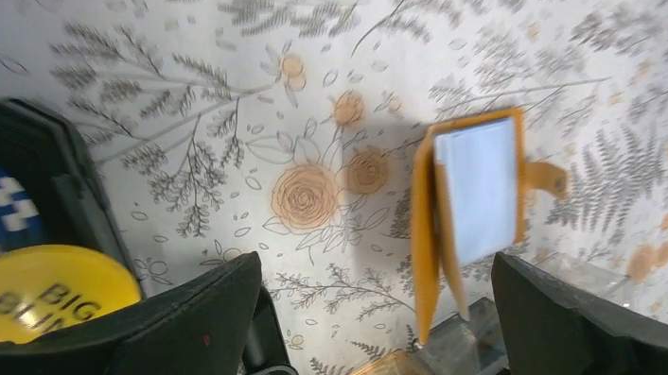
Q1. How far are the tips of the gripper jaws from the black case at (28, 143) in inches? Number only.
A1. 4.8

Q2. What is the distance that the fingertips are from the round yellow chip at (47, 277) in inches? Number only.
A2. 4.4

